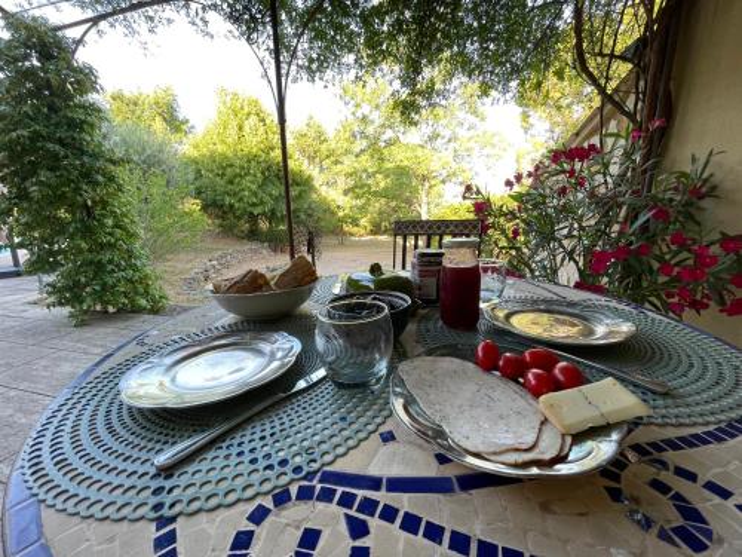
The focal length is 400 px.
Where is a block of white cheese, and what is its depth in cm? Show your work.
Location: (591, 406)
Edge pixels: (542, 410), (646, 404)
Span in the image = √((646 - 542)² + (410 - 404)²) = 104 px
Physical span ≈ 10.1 cm
Distance from the camera = focal length · physical span / span in the image = 400 · 10.1 / 104 = 38.8 cm
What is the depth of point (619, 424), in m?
0.384
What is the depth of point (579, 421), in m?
0.380
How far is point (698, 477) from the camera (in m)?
0.365
